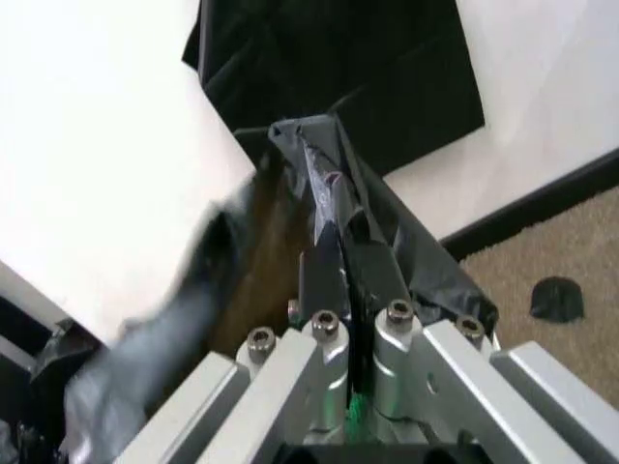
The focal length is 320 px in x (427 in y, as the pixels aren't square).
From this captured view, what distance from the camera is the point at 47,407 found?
0.85 m

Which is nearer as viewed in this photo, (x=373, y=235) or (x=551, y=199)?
(x=373, y=235)

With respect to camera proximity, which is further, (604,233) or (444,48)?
(604,233)

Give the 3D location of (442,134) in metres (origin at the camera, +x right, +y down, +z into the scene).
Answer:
(0.193, -0.105, 0.446)

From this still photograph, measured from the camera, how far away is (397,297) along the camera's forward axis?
9.8 centimetres

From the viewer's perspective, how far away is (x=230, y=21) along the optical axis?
399 millimetres

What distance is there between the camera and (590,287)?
44.3cm

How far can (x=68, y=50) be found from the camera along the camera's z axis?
457 mm

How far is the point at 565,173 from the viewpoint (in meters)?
0.49

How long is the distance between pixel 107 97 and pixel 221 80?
0.667 feet

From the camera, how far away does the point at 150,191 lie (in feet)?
1.86

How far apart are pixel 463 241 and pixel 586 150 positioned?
19.9 centimetres

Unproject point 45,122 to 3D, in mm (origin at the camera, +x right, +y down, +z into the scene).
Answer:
(-430, -138, 513)

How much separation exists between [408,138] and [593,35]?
0.24 meters

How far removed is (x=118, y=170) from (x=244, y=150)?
0.25m

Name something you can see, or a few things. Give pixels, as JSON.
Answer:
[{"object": "garbage bag", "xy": [335, 192]}]

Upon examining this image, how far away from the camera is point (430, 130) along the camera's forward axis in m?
0.45

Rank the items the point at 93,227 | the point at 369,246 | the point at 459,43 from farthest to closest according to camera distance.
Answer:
the point at 93,227 > the point at 459,43 > the point at 369,246
